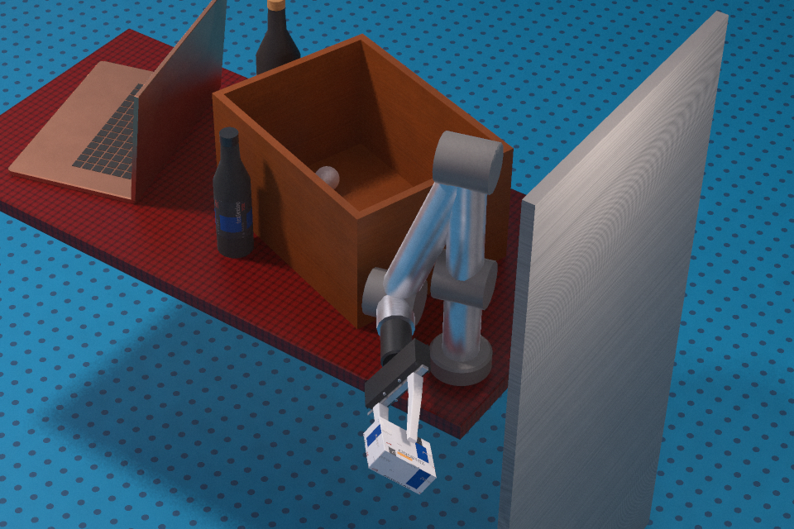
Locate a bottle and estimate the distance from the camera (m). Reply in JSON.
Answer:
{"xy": [232, 199], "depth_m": 2.806}

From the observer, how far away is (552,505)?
9.142ft

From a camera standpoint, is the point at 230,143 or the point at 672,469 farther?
the point at 672,469

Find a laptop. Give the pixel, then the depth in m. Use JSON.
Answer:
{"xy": [105, 112], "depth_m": 3.167}

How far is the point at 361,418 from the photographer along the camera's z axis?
351.9 centimetres

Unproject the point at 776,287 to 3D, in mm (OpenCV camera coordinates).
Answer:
(822, 49, 3838)

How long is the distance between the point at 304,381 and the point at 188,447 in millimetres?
289

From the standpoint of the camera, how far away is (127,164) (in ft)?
10.01

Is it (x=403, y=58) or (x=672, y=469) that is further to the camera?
(x=403, y=58)

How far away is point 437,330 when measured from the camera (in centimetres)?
275.9

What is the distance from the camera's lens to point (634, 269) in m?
2.68

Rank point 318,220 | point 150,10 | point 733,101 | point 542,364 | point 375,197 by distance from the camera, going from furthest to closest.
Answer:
point 150,10 → point 733,101 → point 375,197 → point 318,220 → point 542,364

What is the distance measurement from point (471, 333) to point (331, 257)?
265 mm

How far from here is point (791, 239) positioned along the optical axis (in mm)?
3963

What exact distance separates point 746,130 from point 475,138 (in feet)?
6.56

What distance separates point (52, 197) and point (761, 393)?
149.4cm

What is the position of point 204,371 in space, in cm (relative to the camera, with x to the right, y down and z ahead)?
(-39.3, 21.9, 361.6)

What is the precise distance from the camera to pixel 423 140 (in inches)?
115.85

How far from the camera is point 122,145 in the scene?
309.5 centimetres
